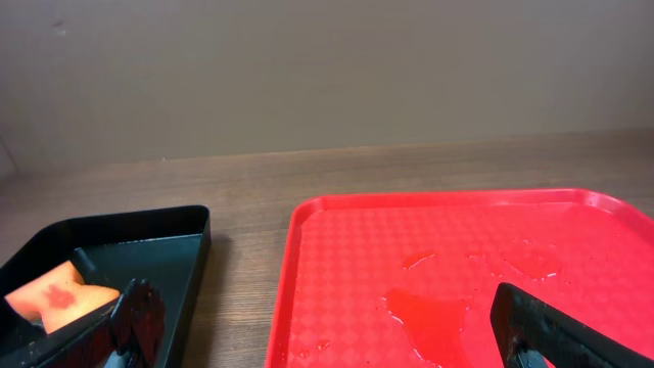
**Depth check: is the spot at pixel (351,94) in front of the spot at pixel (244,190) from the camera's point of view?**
No.

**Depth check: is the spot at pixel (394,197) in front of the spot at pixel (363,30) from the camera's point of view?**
Yes.

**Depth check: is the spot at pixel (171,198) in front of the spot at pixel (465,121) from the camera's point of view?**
Yes.

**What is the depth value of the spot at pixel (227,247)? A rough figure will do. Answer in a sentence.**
Measured from the camera, the spot at pixel (227,247) is 387 millimetres away.

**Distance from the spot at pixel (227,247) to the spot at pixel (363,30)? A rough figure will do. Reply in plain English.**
Straight-line distance, the spot at pixel (363,30) to the spot at pixel (227,247): 395 millimetres.

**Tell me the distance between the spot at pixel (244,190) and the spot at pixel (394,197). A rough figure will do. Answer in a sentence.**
As the crow flies, the spot at pixel (244,190) to the spot at pixel (394,197) is 223 millimetres.

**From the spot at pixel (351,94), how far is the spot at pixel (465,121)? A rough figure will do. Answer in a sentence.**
A straight line from the spot at pixel (351,94) to the spot at pixel (465,121) would be 223 millimetres long.

